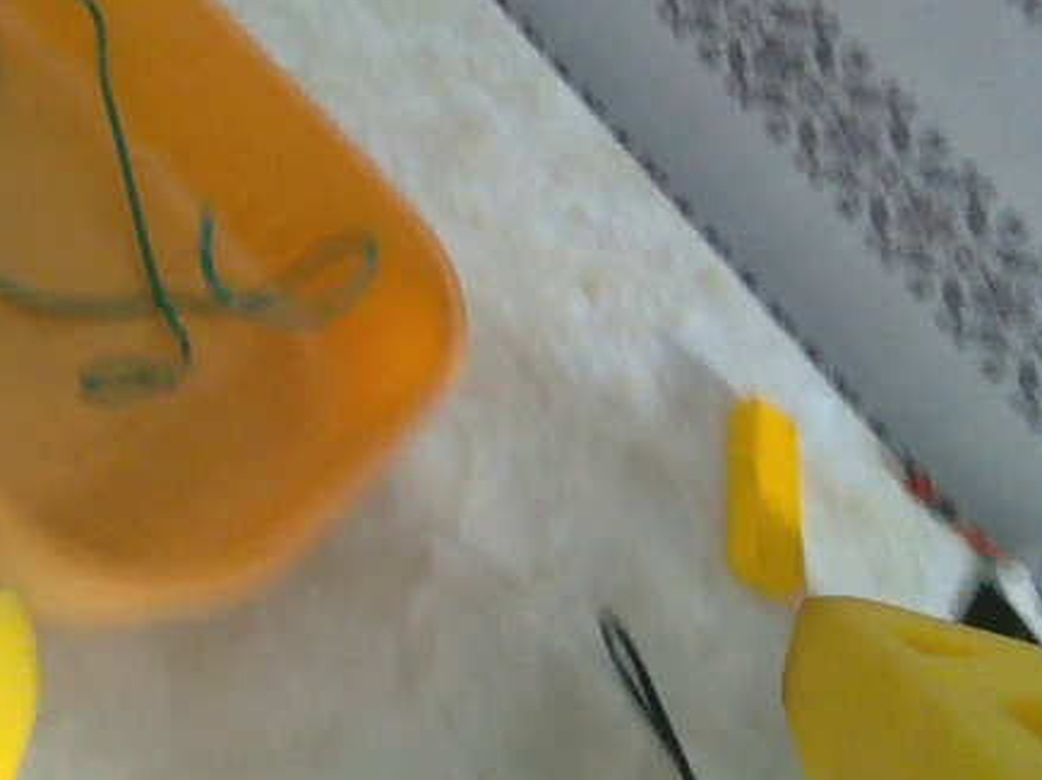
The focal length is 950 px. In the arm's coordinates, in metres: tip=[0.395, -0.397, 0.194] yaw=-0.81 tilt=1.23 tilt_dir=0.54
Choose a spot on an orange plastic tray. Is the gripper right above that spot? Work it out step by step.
Orange plastic tray: pixel (162, 505)
Where the gripper would land: below the image
Error right in the image ≈ 0.017 m
Error up in the image ≈ 0.097 m
Image right, in the arm's axes = (cos(yaw), sin(yaw)) = (cos(-0.81), sin(-0.81)) = (0.689, -0.724)
Image up, in the arm's axes = (-sin(yaw), cos(yaw)) = (0.724, 0.689)
Move = error right × image right + error up × image up = 0.017 × (0.689, -0.724) + 0.097 × (0.724, 0.689) = (0.082, 0.055) m
New position = tip + move = (0.395, -0.397) + (0.082, 0.055) = (0.477, -0.342) m
Distance to move = √(0.082² + 0.055²) = 0.099 m
Lined up (within 0.02 m)? 0.099 ≥ 0.02, so no
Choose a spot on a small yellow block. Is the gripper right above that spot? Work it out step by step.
Small yellow block: pixel (764, 438)
Where the gripper would land: below the image
Error right in the image ≈ 0.274 m
Error up in the image ≈ 0.193 m
Image right, in the arm's axes = (cos(yaw), sin(yaw)) = (cos(-0.81), sin(-0.81)) = (0.689, -0.724)
Image up, in the arm's axes = (-sin(yaw), cos(yaw)) = (0.724, 0.689)
Move = error right × image right + error up × image up = 0.274 × (0.689, -0.724) + 0.193 × (0.724, 0.689) = (0.329, -0.065) m
New position = tip + move = (0.395, -0.397) + (0.329, -0.065) = (0.724, -0.462) m
Distance to move = √(0.329² + (-0.065)²) = 0.335 m
Lined up (within 0.02 m)? 0.335 ≥ 0.02, so no
